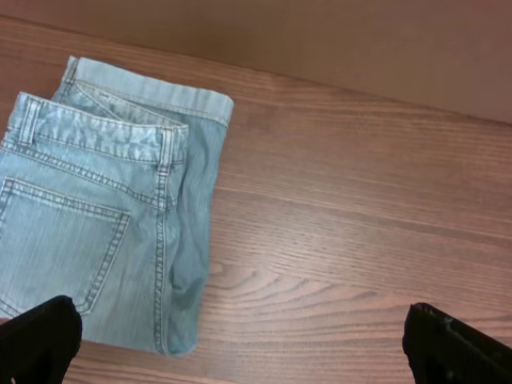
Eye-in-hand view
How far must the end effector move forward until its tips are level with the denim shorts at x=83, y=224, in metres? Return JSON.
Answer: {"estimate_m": 0.237}
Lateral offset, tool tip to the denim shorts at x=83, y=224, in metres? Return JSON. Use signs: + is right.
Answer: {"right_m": -0.165}
